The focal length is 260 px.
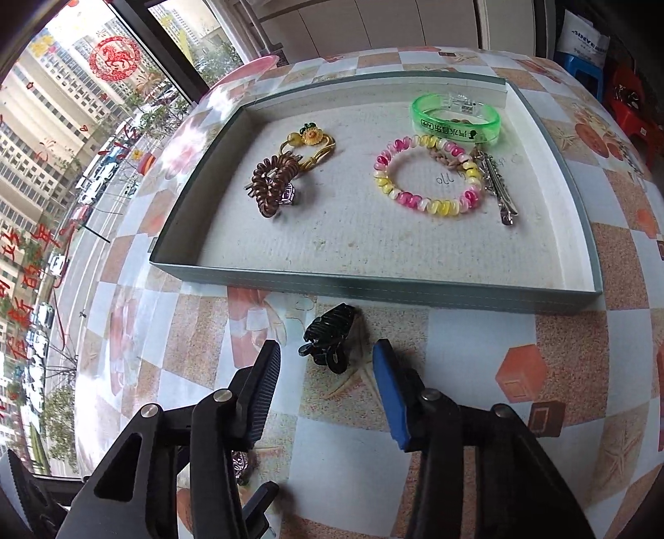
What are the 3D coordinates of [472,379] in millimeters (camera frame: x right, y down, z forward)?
(73, 48, 106)

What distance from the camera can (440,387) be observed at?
0.110 meters

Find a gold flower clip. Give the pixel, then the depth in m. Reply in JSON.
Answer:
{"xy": [310, 141], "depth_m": 0.200}

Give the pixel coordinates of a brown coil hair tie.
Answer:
(274, 186)

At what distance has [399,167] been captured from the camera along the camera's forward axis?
0.162 m

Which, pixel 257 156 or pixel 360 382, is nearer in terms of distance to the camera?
pixel 360 382

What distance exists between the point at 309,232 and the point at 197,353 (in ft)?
0.388

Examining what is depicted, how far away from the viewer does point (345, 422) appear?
11.9 cm

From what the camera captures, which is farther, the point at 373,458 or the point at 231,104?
the point at 231,104

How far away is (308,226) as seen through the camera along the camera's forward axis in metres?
0.168

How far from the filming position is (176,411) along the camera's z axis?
7.1cm

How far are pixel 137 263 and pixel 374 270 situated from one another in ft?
0.829

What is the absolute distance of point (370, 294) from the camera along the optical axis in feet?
0.411

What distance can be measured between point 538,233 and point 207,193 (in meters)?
0.269

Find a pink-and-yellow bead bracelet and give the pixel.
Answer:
[427, 178]

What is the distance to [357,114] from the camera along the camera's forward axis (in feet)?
0.674

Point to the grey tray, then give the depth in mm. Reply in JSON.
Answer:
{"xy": [374, 285], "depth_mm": 111}

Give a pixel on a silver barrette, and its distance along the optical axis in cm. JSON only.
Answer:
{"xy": [498, 190], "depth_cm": 12.4}

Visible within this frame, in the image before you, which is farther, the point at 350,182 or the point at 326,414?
the point at 350,182

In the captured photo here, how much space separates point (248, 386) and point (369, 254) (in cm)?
9.7

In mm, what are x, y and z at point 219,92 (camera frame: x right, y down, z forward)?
(-212, -384, 374)

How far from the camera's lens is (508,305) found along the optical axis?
10.0cm

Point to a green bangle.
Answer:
(454, 117)
